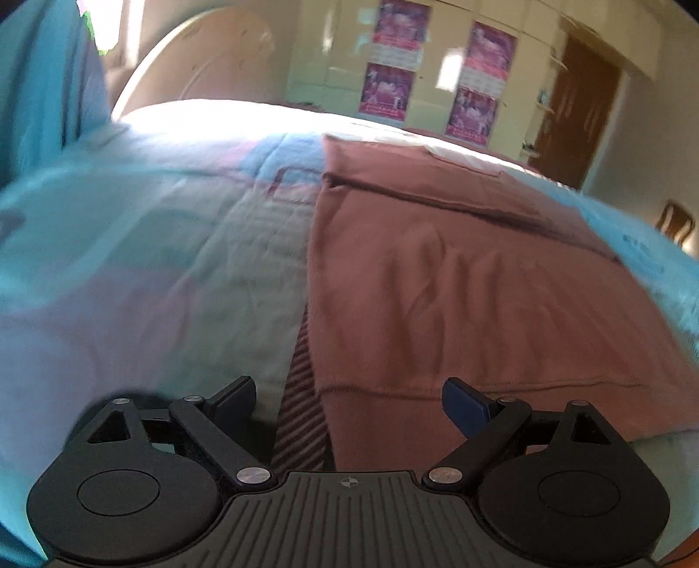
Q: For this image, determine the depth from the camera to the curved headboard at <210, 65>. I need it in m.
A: 1.01 m
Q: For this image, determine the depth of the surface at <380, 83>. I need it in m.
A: 2.34 m
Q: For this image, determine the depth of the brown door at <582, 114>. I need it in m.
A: 2.51 m
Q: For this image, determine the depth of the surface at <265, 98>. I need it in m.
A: 1.86 m
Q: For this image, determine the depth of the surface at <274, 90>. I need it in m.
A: 2.01 m
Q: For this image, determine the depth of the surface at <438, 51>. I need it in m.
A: 2.12 m
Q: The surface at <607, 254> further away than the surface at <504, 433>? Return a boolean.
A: true
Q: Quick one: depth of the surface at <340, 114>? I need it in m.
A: 2.52 m
